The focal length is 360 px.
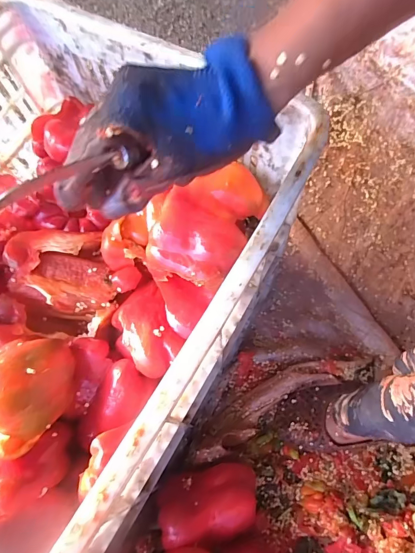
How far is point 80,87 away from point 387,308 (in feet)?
1.705

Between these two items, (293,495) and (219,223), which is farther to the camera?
(293,495)

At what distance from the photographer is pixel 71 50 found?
430 mm

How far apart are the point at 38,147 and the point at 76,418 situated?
0.326 metres

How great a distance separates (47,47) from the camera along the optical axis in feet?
1.469

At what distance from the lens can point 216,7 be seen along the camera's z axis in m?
0.820

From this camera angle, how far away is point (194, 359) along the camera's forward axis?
0.250 metres

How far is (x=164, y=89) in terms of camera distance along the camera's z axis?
234 mm

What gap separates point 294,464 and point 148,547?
220 millimetres

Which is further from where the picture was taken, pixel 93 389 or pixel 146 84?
pixel 93 389

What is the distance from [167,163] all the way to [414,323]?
0.484m

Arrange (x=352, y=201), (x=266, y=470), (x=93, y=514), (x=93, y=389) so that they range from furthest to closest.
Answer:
(x=352, y=201) > (x=266, y=470) > (x=93, y=389) > (x=93, y=514)

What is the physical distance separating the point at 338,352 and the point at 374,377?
2.41 inches

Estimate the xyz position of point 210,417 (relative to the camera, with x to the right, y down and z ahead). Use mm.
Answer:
(6, 210, 508)

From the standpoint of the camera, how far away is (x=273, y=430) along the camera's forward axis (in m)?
0.493

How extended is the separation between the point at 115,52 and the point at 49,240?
0.632 ft

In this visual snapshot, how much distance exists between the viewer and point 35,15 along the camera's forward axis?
0.417m

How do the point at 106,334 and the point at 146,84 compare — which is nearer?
the point at 146,84

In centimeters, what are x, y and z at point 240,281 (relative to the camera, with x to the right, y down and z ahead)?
(2.6, 0.6, 27.1)

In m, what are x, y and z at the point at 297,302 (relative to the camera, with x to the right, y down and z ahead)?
(0.148, 0.047, 0.582)

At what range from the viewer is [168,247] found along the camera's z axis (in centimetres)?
37.7

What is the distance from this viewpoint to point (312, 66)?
0.238 m

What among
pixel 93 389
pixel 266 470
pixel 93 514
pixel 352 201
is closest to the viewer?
pixel 93 514
